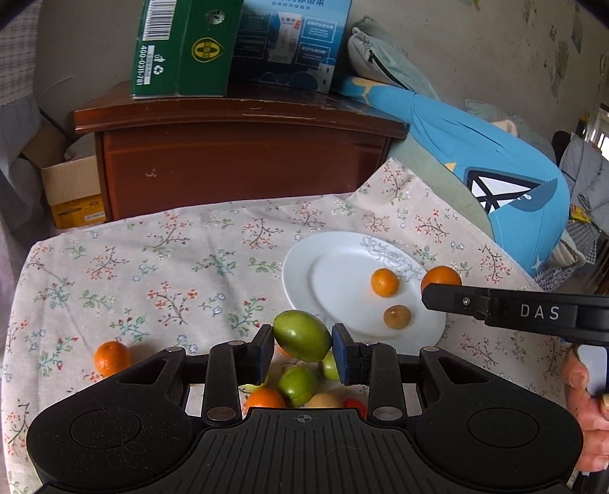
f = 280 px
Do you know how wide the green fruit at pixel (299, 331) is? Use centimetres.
3.2 centimetres
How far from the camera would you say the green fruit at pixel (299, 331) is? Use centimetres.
13.8 centimetres
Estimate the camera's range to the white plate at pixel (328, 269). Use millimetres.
347 millimetres
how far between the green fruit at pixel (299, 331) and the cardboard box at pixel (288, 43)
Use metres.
0.573 metres
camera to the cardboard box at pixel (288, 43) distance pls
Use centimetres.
45.1 centimetres
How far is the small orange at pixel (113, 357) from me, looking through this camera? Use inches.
7.1 inches
